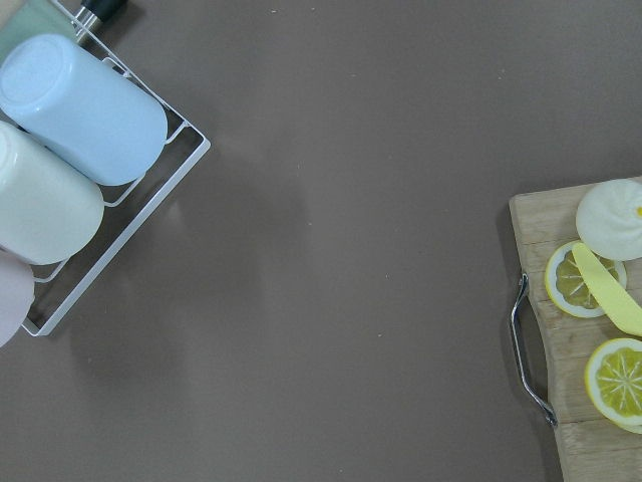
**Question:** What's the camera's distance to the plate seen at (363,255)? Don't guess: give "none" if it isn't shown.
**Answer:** none

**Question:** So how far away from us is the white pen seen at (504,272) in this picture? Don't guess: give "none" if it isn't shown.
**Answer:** none

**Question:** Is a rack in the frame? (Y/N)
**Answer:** Y.

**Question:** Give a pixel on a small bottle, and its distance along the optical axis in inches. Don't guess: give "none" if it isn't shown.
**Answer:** none

